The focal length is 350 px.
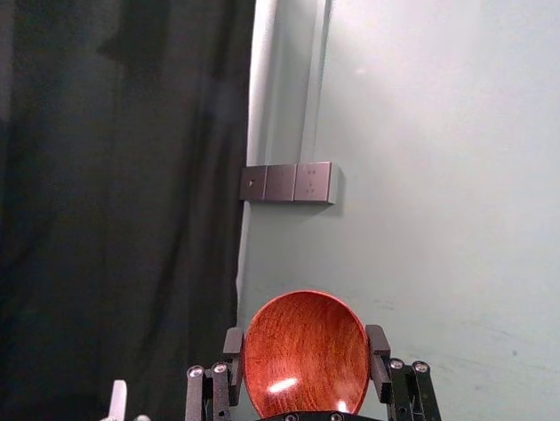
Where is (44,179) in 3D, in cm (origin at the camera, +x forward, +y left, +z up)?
(68.0, 46.2, 6.1)

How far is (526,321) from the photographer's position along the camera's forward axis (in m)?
0.544

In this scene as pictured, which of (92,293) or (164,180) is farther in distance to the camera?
(164,180)

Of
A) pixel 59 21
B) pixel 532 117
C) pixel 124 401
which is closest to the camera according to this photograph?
pixel 124 401

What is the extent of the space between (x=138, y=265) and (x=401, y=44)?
2.436ft

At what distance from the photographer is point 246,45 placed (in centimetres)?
92.3

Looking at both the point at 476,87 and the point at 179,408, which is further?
the point at 179,408

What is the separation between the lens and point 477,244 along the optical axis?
1.959ft

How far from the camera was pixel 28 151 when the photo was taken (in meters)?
0.661

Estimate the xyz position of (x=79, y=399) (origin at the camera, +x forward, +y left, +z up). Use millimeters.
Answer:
(743, 429, -404)

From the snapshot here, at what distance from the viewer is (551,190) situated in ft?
1.782

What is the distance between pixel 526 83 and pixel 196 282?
2.566 ft

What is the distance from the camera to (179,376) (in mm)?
857

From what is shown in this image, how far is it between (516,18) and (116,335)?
100.0 cm

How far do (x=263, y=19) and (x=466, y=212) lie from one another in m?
0.713

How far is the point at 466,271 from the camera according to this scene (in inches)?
23.74

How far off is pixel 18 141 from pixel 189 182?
0.344 m

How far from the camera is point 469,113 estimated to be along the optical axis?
0.624m

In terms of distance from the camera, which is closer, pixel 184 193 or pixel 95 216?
pixel 95 216

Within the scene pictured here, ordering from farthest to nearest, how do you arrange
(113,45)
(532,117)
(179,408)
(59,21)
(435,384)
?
(179,408), (113,45), (59,21), (435,384), (532,117)

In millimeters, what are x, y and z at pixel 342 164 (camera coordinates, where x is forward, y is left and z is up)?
(770, -138, 102)

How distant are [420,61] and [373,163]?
0.216 metres

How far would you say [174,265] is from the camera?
84.1 centimetres
